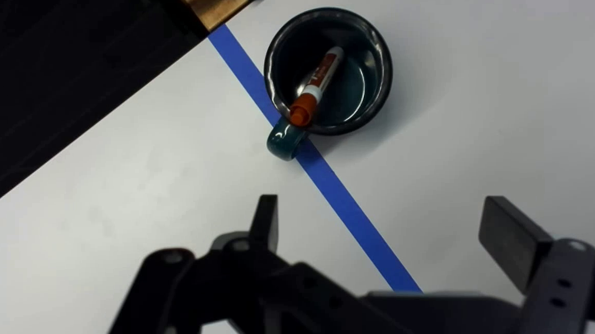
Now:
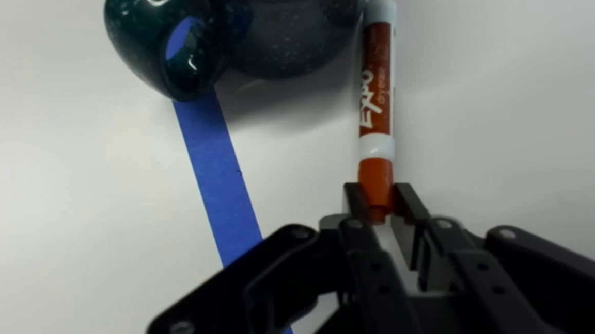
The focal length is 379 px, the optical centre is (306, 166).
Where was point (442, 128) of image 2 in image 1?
[429, 115]
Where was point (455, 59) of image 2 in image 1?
[425, 75]
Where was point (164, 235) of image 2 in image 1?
[307, 212]
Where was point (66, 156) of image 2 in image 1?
[248, 190]
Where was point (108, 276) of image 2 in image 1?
[289, 238]
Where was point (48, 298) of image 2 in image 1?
hidden
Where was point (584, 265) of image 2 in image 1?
on the gripper
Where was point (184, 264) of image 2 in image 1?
[321, 223]
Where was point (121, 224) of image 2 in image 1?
[285, 214]
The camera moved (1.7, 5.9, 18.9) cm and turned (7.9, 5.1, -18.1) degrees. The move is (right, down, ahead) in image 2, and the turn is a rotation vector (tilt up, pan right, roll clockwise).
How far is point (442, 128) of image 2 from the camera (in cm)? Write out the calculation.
In image 1: (429, 115)
Lens distortion: small
Without the rotation = (429, 115) rotated by (-7.9, -5.1, 18.1) degrees = (394, 202)
Disparity in y = 202 - 128 = 74 px
Pixels from centre = 202 - 166 = 36 px
Depth = (focal length × move down - pixels from centre × move ahead) / disparity = (379 × 5.9 - 36 × 18.9) / 74 = (2236.1 - 680.4) / 74 = 1555.7 / 74 = 21.0 cm
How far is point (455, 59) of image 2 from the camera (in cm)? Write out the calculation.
In image 1: (425, 75)
Lens distortion: small
Without the rotation = (425, 75) rotated by (-7.9, -5.1, 18.1) degrees = (401, 164)
Disparity in y = 164 - 59 = 105 px
Pixels from centre = 164 - 166 = -2 px
Depth = (focal length × move down - pixels from centre × move ahead) / disparity = (379 × 5.9 - (-2) × 18.9) / 105 = (2236.1 - (-37.8)) / 105 = 2273.9 / 105 = 21.7 cm
